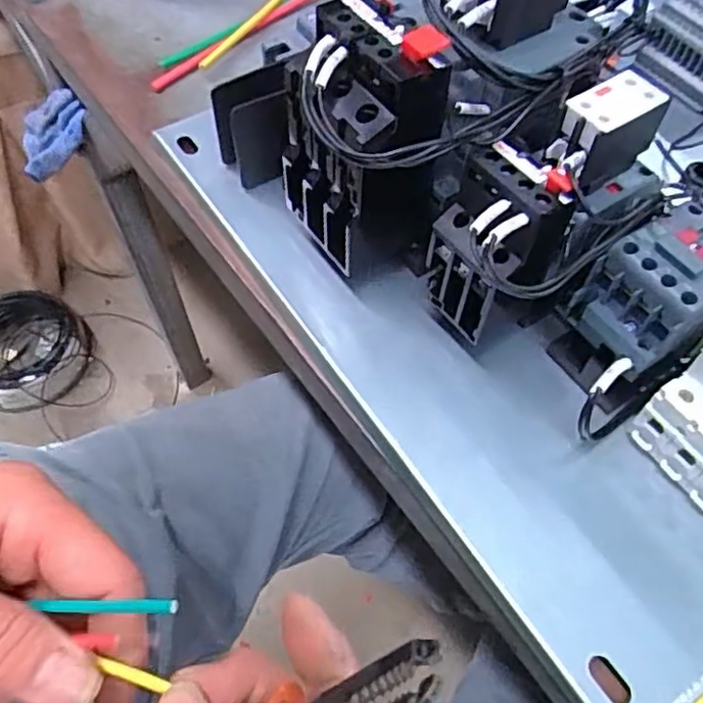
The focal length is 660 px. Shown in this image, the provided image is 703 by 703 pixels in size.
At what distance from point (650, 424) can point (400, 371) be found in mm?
122

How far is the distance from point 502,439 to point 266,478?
0.21 m

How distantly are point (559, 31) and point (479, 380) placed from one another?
6.89 inches

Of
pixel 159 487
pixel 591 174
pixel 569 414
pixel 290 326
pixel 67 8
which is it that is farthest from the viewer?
pixel 67 8

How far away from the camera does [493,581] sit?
0.29m

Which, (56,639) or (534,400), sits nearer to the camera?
(56,639)

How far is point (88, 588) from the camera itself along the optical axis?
0.722ft

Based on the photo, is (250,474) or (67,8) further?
(67,8)

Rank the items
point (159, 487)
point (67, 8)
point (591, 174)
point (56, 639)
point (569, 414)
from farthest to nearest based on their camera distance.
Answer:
1. point (67, 8)
2. point (159, 487)
3. point (569, 414)
4. point (591, 174)
5. point (56, 639)

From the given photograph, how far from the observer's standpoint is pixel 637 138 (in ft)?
0.96

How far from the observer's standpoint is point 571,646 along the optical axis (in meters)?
0.27

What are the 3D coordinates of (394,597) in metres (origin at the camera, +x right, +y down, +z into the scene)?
(0.055, 0.312, 0.831)

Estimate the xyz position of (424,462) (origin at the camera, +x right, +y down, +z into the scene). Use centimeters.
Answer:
(3.5, 5.3, 31.6)

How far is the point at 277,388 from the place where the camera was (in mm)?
526

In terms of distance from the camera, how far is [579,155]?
28.5 centimetres

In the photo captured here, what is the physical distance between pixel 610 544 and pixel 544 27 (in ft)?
0.80

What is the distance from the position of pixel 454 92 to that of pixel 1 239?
3.038 ft

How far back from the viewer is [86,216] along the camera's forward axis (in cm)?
101.7

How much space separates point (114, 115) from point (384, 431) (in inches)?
11.86

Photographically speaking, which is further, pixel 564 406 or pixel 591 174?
pixel 564 406

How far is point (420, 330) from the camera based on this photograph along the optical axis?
356 millimetres

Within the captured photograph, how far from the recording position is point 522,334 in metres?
0.36

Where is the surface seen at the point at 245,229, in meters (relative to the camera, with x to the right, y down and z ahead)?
(-0.063, -0.073, 0.390)
